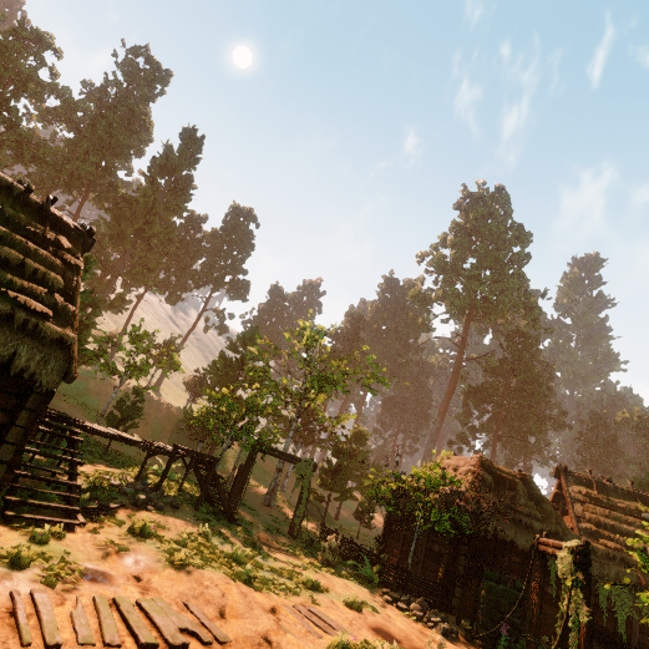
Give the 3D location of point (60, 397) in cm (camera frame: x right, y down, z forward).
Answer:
(-2173, 597, 3169)

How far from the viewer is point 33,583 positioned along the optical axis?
655cm

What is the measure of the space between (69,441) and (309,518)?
23762mm

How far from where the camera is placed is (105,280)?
1879 inches

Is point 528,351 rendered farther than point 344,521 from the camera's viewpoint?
Yes

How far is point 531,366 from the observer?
56.2 metres

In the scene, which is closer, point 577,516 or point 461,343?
point 577,516

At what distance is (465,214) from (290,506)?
172ft

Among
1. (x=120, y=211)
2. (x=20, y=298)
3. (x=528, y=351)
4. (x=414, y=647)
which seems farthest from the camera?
(x=528, y=351)

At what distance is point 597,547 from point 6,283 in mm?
25101

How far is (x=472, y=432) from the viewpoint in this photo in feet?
173

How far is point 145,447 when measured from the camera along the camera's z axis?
1388 centimetres

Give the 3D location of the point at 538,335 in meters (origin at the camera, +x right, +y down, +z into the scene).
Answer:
(29.93, 1.42, 58.03)

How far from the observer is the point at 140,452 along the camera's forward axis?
1117 inches

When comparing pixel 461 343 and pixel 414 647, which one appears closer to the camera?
pixel 414 647

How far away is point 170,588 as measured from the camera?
826 cm

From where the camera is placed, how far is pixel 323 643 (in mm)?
8339

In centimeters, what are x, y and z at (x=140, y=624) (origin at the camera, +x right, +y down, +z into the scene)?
(-300, 483, 643)

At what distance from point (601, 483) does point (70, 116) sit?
61871mm

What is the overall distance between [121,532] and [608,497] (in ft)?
78.7

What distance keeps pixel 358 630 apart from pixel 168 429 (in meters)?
34.3

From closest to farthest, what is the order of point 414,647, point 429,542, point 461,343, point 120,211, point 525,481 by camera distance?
point 414,647
point 429,542
point 525,481
point 120,211
point 461,343

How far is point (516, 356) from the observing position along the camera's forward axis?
55.8 m
